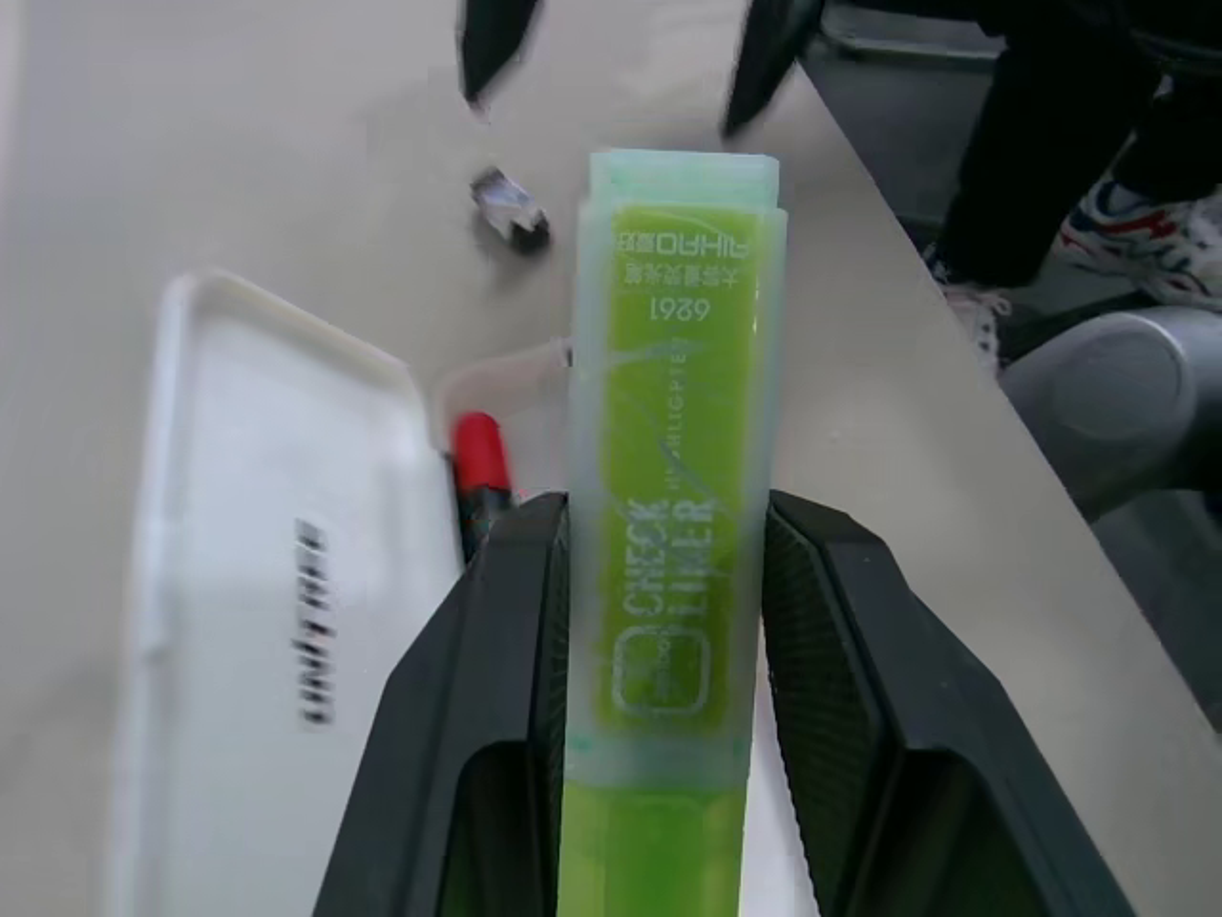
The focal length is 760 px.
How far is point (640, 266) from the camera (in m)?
0.090
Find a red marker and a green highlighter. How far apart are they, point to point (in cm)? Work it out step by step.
Red marker: pixel (482, 472), depth ≈ 25.8 cm
Green highlighter: pixel (680, 272), depth ≈ 9.0 cm
Offset in the image plane ≈ 5.8 cm
Depth offset = 25.8 - 9.0 = 16.8 cm
Straight-line distance = sqrt(offset in the image plane^2 + depth offset^2) = sqrt(5.8^2 + 16.8^2) = 17.8 cm
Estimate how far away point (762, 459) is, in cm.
9.2
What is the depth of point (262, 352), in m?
0.216
